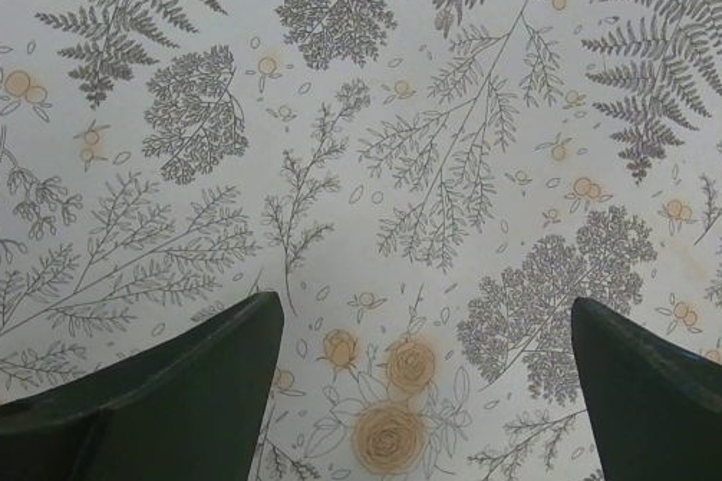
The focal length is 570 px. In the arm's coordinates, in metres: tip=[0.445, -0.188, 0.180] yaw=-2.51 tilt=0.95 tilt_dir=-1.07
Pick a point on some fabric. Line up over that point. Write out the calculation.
Fabric: at (435, 117)
Going straight down, the gripper lands at: (377, 291)
Error right in the image ≈ 0.031 m
Error up in the image ≈ 0.096 m
Image right, in the arm's axes = (cos(yaw), sin(yaw)) = (cos(-2.51), sin(-2.51)) = (-0.807, -0.590)
Image up, in the arm's axes = (-sin(yaw), cos(yaw)) = (0.590, -0.807)
Move = error right × image right + error up × image up = 0.031 × (-0.807, -0.590) + 0.096 × (0.590, -0.807) = (0.032, -0.096) m
Goal = tip + move = (0.445, -0.188) + (0.032, -0.096) = (0.477, -0.284) m
Distance to move = √(0.032² + (-0.096)²) = 0.101 m
Lined up already (within 0.02 m)? 0.101 ≥ 0.02, so no
